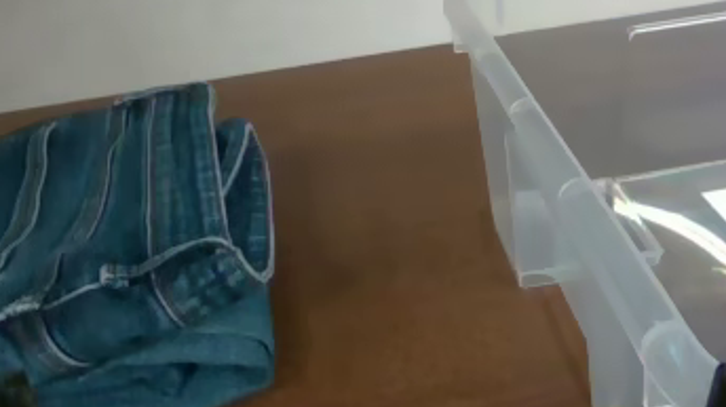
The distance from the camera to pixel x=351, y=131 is 508 mm.
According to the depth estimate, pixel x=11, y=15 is 582 mm from the camera.
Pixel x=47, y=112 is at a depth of 618 mm.
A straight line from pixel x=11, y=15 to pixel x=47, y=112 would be 88 mm long.
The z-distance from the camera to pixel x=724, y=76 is 377 mm.
